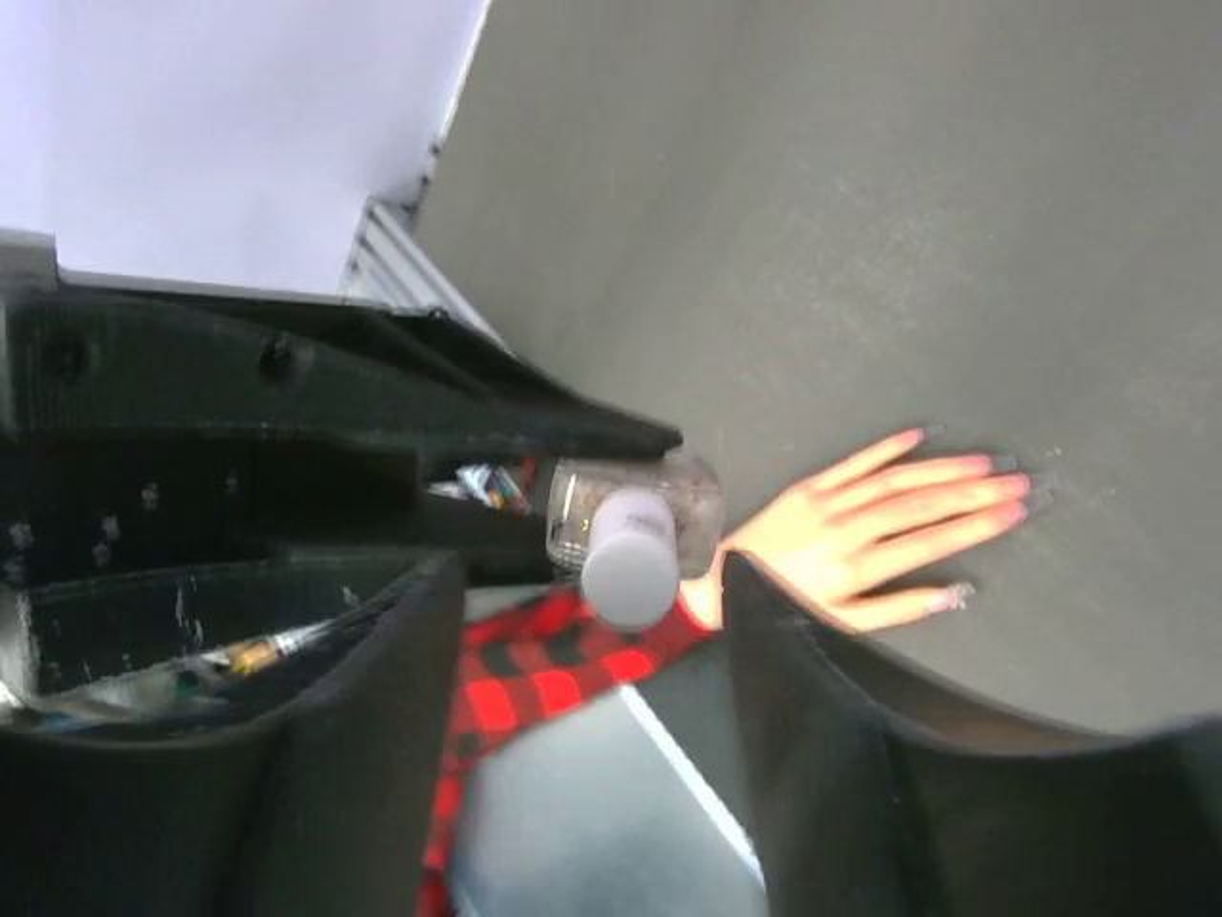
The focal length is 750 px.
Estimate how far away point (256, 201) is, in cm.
67.0
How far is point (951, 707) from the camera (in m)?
0.07
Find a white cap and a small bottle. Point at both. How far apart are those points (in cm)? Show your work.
White cap: pixel (631, 574), depth ≈ 11.9 cm
Small bottle: pixel (638, 526), depth ≈ 12.3 cm
Gap across the image ≈ 0.7 cm
Depth gap = 12.3 − 11.9 = 0.4 cm
Total distance = √(gap across the image² + depth gap²) = √(0.7² + 0.4²) = 0.8 cm
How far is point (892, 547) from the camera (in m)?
0.38
